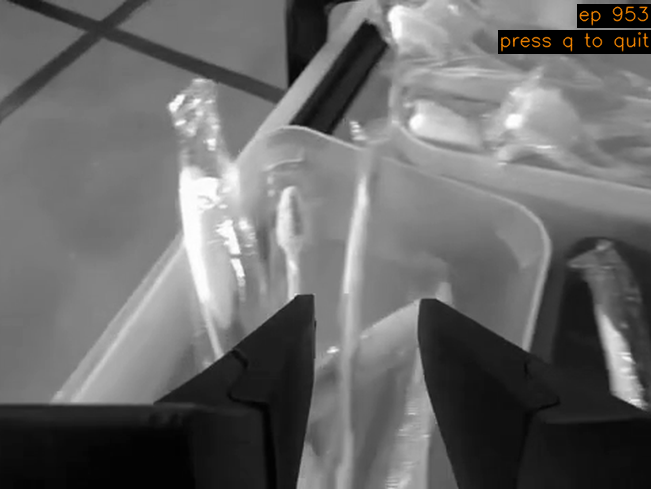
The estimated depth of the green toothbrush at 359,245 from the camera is 17.3 cm.
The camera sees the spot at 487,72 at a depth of 19.0 cm.
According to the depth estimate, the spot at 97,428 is 3.5 cm from the camera.
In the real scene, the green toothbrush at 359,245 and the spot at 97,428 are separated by 14.3 cm, point to point.
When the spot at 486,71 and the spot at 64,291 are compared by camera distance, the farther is the spot at 64,291.
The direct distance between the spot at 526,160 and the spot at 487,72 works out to 4.8 cm.
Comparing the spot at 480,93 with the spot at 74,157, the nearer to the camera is the spot at 480,93.
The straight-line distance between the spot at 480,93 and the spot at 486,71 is 1.1 cm.
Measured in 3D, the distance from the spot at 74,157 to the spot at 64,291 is 47.4 cm.
